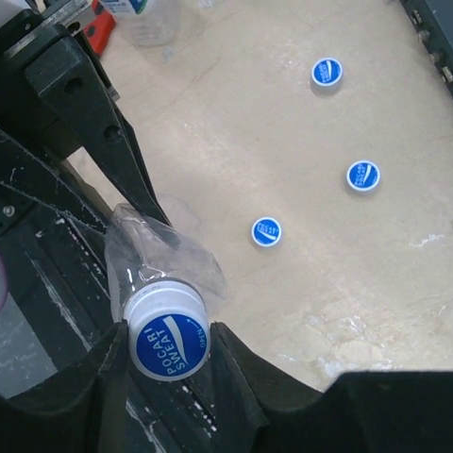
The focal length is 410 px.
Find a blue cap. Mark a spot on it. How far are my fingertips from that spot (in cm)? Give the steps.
Where the fingertips would meet: pixel (170, 332), depth ≈ 14.6 cm
Blue cap: pixel (362, 175), depth ≈ 38.0 cm
Forward = object depth − fingertip depth = 38.0 − 14.6 = 23.4 cm
Right of the fingertips ≈ 17.5 cm
Down from the fingertips ≈ -8.9 cm
Straight-line distance = √(forward² + right² + down²) = √(23.4² + 17.5² + (-8.9)²) = 30.5 cm
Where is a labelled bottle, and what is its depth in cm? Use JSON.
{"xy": [165, 273], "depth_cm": 16.6}
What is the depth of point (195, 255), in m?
0.182
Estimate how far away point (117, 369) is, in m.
0.102
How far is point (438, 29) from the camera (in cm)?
35.1
